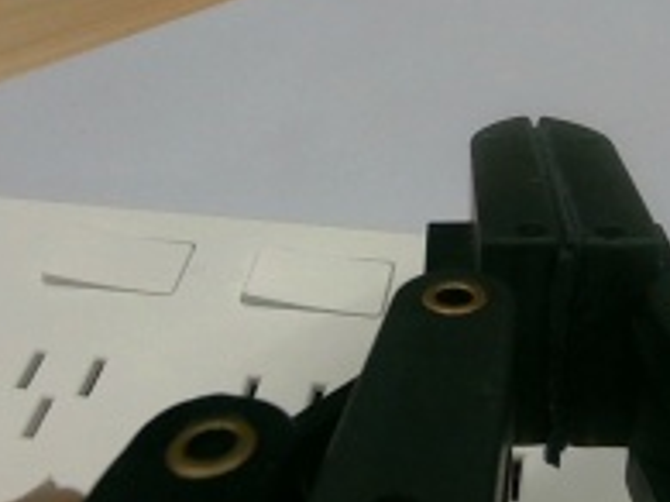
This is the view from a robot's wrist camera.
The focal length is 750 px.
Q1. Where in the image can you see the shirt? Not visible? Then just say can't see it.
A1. can't see it

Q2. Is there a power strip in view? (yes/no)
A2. yes

